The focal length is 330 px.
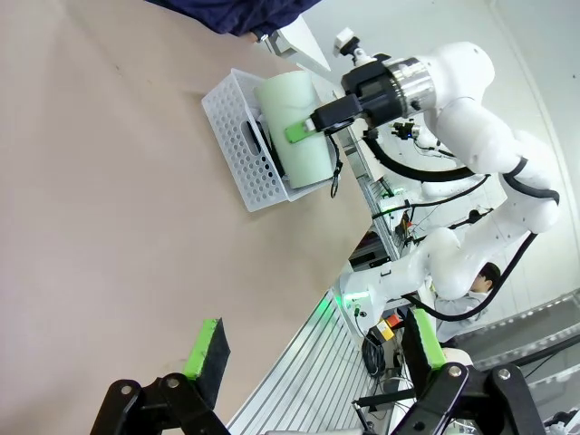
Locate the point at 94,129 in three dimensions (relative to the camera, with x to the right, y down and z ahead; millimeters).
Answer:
(-203, -97, 291)

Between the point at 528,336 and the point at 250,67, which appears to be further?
the point at 528,336

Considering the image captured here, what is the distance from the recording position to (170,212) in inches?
13.97

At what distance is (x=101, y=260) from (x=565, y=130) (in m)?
3.947

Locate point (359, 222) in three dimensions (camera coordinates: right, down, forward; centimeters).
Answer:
(20.9, 0.0, 97.6)

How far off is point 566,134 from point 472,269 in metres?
3.213

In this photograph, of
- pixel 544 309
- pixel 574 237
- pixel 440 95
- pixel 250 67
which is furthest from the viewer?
pixel 544 309

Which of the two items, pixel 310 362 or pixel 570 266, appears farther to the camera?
pixel 570 266

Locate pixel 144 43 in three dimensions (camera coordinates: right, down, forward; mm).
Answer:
(-213, -262, 398)

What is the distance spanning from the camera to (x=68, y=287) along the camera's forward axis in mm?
222

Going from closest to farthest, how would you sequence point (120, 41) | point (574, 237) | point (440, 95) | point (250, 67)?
point (120, 41) → point (440, 95) → point (250, 67) → point (574, 237)

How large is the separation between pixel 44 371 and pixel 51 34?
34.2 cm

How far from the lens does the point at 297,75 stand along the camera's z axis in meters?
0.433

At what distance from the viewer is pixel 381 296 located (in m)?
0.990

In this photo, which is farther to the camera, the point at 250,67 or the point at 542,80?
the point at 542,80

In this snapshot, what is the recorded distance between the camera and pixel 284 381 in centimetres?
63.7

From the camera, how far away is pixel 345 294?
100.2 cm

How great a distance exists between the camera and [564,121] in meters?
2.482

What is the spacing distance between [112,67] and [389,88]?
1.196ft

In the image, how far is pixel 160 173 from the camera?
360mm

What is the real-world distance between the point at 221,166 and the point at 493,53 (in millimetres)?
3574

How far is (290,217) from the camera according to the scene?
1.972 ft

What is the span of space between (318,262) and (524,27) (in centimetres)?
365.1
